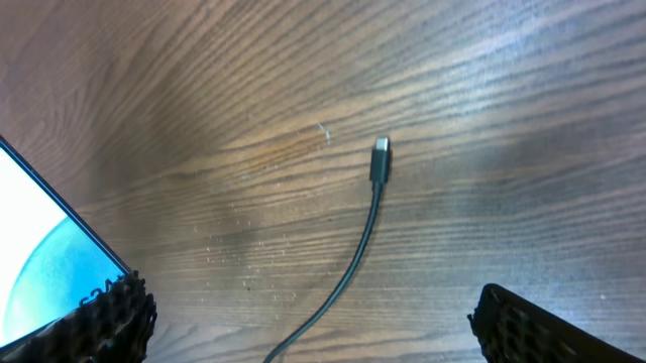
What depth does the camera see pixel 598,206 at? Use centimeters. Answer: Pixel 598,206 sits about 15.6 centimeters away.
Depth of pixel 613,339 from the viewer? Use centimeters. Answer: It's roughly 16.4 centimeters from the lens.
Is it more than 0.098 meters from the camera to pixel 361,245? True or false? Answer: true
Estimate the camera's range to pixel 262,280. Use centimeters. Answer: Approximately 28.0 centimeters.
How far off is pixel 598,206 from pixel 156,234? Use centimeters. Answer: Around 36.2 centimeters.
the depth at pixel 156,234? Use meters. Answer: Close to 0.345 meters.
